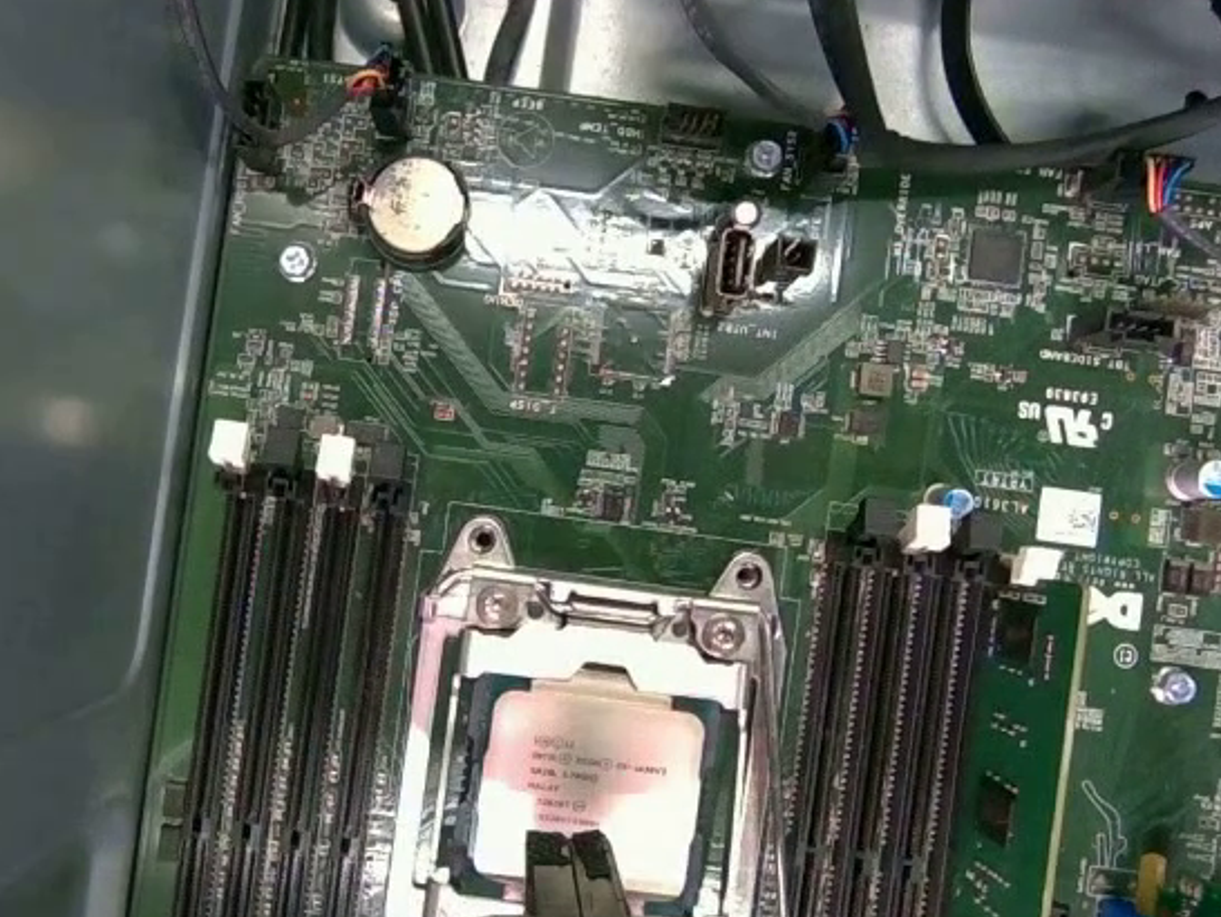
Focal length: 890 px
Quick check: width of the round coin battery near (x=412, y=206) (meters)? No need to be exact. Probably around 0.02 m.
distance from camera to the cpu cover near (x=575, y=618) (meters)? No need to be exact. 0.18 m from the camera.
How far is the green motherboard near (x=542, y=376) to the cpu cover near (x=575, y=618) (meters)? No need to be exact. They're about 0.05 m apart.
